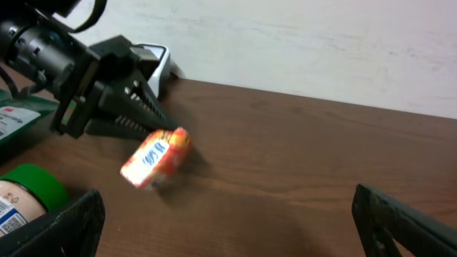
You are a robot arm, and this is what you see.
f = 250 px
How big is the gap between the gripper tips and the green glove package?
~39.8 cm
